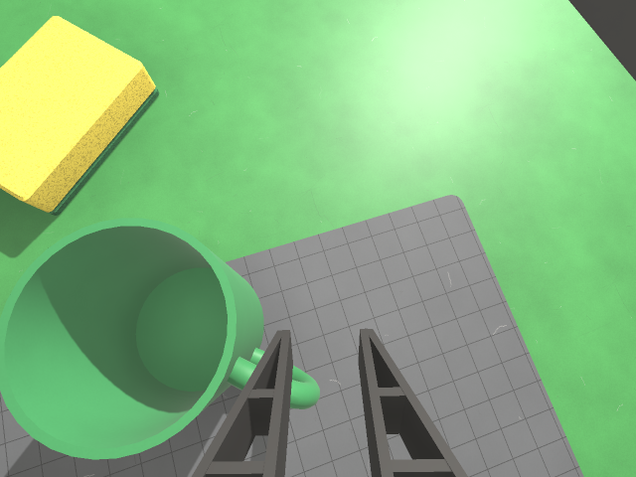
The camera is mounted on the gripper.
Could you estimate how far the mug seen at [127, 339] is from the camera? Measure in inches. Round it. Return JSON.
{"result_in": 8}

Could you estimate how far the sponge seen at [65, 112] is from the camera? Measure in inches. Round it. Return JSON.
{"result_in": 8}

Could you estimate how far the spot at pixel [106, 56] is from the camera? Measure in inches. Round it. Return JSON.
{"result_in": 9}

